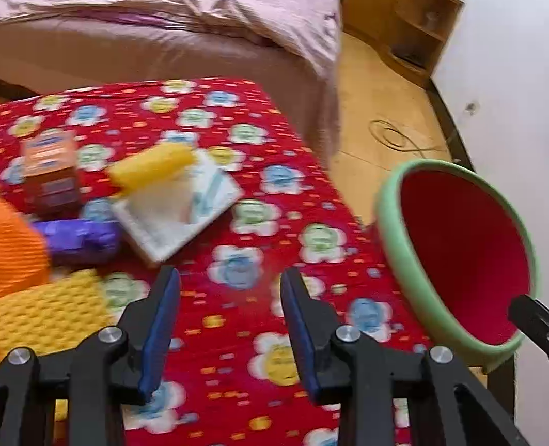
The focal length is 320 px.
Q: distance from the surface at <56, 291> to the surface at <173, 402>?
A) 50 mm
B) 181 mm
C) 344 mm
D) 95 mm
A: D
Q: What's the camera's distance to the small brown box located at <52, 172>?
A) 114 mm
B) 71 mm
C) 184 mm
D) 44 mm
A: C
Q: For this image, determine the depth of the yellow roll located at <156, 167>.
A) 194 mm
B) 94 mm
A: A
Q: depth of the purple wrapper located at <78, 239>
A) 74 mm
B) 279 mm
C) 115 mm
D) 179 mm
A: D
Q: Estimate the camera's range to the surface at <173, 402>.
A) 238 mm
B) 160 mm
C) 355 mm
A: B
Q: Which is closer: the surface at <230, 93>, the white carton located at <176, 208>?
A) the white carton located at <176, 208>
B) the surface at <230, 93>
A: A
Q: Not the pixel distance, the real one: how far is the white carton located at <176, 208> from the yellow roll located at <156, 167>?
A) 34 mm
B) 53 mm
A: A
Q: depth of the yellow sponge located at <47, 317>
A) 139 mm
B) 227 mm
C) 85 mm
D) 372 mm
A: A
